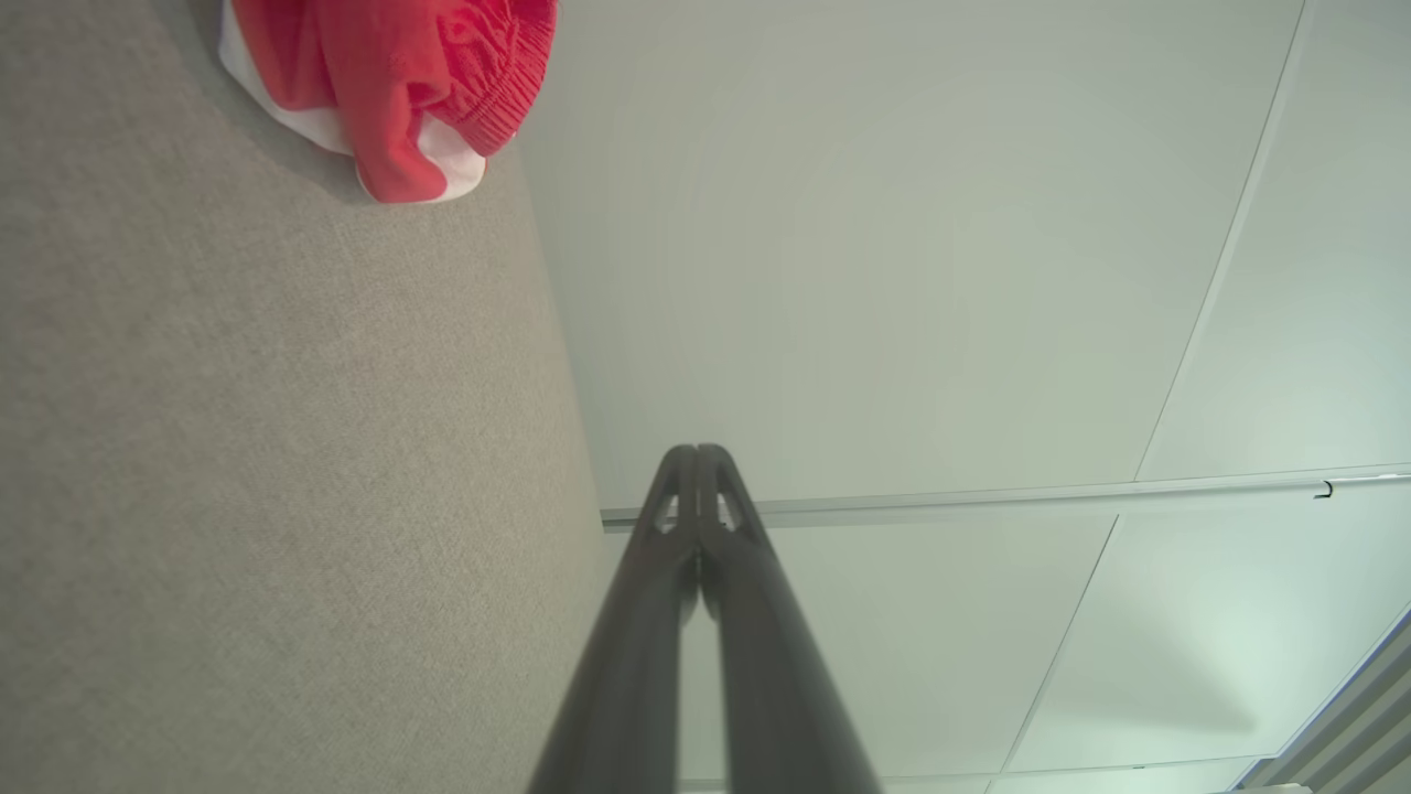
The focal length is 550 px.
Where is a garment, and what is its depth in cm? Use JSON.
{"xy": [399, 78], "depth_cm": 14.3}
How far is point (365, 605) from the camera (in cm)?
19.9
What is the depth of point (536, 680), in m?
0.346
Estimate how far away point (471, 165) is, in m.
0.225
